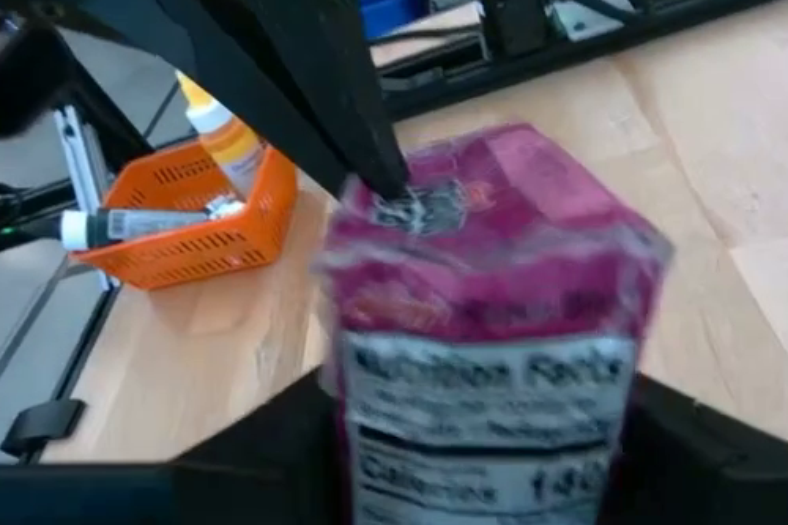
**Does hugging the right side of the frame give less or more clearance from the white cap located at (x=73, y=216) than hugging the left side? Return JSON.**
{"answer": "more"}

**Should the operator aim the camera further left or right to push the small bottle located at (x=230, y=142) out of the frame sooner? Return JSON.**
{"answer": "right"}

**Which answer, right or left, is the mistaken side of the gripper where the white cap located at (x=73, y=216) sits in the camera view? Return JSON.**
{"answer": "right"}

